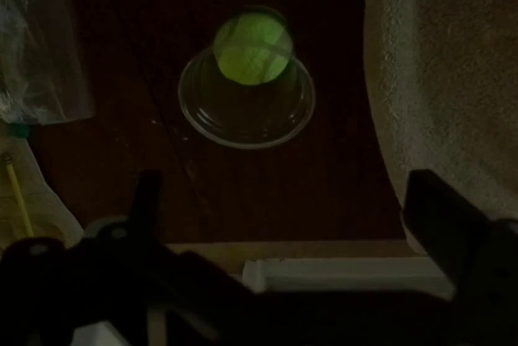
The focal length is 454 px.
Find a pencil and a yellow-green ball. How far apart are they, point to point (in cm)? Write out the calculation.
Pencil: at (18, 197), depth ~ 59.9 cm
Yellow-green ball: at (253, 50), depth ~ 33.7 cm
Gap in the image plane ~ 31.8 cm
Depth gap = 59.9 - 33.7 = 26.2 cm
Total distance = sqrt(gap in the image plane**2 + depth gap**2) = sqrt(31.8**2 + 26.2**2) = 41.2 cm
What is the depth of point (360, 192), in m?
0.51
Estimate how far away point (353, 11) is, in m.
0.37
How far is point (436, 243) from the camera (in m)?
0.14
